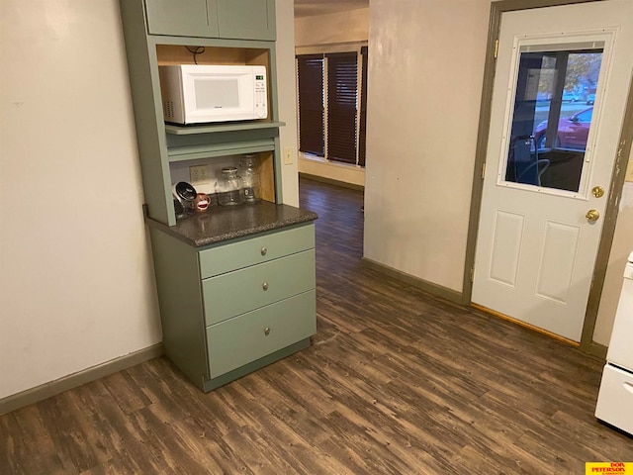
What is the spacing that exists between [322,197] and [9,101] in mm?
5201

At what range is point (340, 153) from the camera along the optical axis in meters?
7.71

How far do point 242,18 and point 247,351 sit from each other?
1.80m

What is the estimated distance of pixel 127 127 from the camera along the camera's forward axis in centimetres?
248

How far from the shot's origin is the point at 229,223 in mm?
2521

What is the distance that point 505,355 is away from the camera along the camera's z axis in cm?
290

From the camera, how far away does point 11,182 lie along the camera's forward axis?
2197 millimetres

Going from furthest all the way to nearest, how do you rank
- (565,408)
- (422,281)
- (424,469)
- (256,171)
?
(422,281) → (256,171) → (565,408) → (424,469)

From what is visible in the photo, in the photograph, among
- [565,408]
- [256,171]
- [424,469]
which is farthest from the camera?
[256,171]

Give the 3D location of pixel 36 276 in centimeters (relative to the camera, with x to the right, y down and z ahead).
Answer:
(-143, 20, 237)

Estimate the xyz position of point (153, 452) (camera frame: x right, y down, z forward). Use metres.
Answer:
(-0.76, 1.00, 2.16)

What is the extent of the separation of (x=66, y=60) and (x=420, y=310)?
9.03ft

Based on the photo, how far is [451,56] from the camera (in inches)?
128

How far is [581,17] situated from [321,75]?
546cm

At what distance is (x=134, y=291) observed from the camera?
274cm

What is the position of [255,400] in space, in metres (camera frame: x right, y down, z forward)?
(-0.33, 0.88, 2.52)

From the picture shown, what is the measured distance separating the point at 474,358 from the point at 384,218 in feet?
5.03

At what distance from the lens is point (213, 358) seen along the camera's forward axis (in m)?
2.48

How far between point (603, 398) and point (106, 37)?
119 inches

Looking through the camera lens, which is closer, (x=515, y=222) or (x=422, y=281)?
(x=515, y=222)

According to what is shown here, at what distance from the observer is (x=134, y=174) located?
8.42ft

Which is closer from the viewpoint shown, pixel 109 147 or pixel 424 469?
pixel 424 469

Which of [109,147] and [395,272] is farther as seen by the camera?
[395,272]
